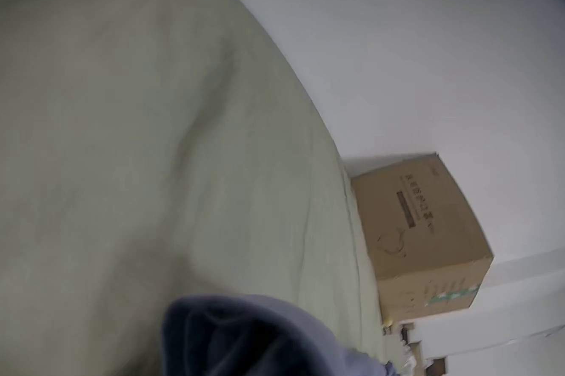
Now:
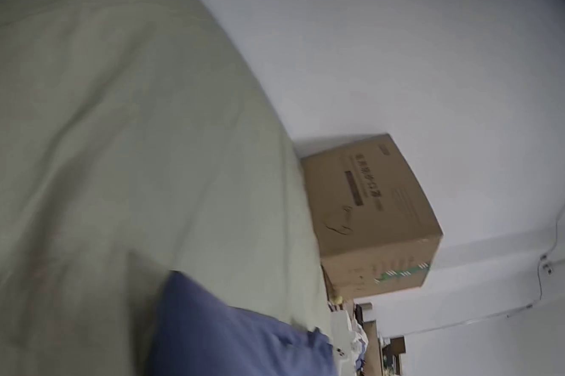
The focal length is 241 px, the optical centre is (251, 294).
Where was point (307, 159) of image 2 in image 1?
[357, 179]
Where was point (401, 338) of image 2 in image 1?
[442, 359]
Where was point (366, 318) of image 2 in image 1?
[412, 338]
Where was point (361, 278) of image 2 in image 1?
[412, 300]
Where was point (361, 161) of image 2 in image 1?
[412, 181]
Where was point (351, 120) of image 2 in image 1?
[400, 138]
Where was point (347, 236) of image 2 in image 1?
[402, 260]
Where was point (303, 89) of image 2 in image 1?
[352, 108]
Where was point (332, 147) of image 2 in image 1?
[381, 166]
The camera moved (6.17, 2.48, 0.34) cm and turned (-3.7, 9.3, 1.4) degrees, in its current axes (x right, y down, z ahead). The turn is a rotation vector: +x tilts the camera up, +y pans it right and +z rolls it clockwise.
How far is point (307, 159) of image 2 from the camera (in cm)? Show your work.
In image 1: (357, 179)
Lens distortion: too large to triangulate
Depth ≈ 107.8 cm
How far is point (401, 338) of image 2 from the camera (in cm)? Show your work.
In image 1: (442, 359)
Lens distortion: too large to triangulate
Depth ≈ 277.8 cm
